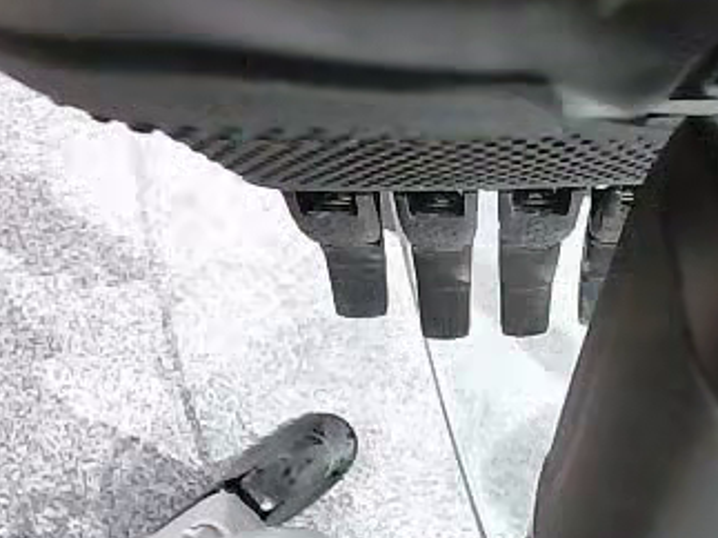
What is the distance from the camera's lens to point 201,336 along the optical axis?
2.039 ft

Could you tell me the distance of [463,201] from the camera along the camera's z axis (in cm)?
13.2

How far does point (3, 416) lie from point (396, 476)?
0.31 m

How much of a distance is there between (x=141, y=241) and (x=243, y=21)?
59.3cm

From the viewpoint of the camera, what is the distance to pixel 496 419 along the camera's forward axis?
622 millimetres

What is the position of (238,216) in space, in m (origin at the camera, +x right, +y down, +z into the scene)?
(-0.108, -0.044, 0.664)

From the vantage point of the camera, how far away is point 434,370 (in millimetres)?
633

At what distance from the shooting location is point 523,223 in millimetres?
130

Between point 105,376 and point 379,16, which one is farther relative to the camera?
point 105,376

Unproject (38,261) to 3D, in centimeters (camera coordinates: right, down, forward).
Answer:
(-25.5, 0.0, 61.0)

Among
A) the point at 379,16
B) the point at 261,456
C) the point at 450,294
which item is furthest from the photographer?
the point at 261,456

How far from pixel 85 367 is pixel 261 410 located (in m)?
0.14

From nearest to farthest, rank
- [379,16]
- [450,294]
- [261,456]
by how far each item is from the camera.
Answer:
[379,16], [450,294], [261,456]

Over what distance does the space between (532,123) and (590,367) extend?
0.03 m

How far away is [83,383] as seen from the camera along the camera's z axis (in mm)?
584

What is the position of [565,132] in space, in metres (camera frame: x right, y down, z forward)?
(0.022, -0.014, 0.071)

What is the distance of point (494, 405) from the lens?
0.63 meters

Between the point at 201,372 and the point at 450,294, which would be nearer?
the point at 450,294

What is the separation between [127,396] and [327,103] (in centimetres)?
56.3

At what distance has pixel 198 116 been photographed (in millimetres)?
73

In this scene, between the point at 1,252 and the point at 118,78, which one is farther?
the point at 1,252

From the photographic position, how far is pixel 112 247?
62.0 cm

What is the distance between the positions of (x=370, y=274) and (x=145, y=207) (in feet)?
1.67
